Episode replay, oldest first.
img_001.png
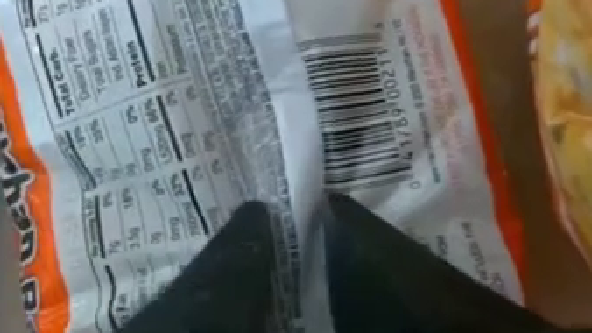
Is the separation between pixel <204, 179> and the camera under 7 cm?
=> No.
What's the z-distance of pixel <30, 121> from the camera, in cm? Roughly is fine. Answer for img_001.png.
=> The depth is 10 cm.
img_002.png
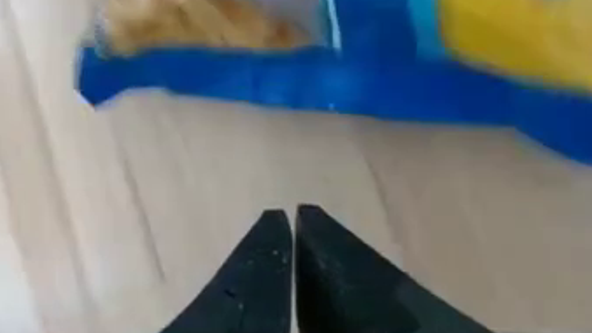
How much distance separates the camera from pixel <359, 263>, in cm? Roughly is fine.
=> I'd estimate 8 cm.
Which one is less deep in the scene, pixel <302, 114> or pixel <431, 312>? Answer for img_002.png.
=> Pixel <431, 312> is nearer the lens.
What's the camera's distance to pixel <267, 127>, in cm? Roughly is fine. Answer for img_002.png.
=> 13 cm.
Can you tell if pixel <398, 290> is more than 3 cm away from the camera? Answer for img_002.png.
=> Yes.
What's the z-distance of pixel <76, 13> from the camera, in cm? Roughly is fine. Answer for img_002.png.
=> About 15 cm from the camera.
